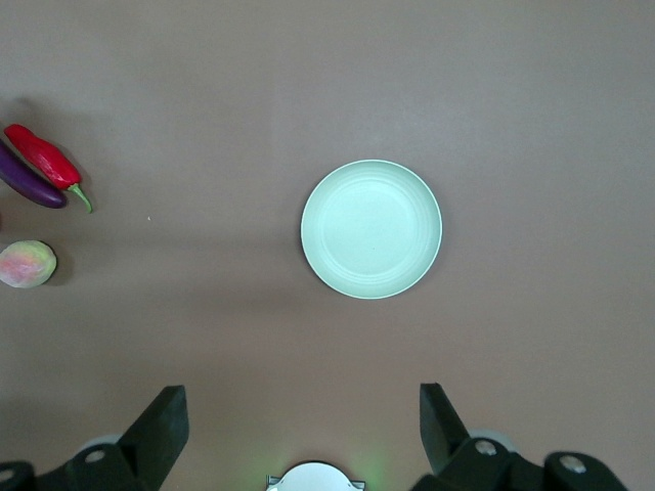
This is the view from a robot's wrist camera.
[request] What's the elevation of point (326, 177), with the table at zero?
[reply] 1.8 cm
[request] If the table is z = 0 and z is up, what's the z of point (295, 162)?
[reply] 0.0 cm
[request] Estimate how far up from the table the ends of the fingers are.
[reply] 50.2 cm
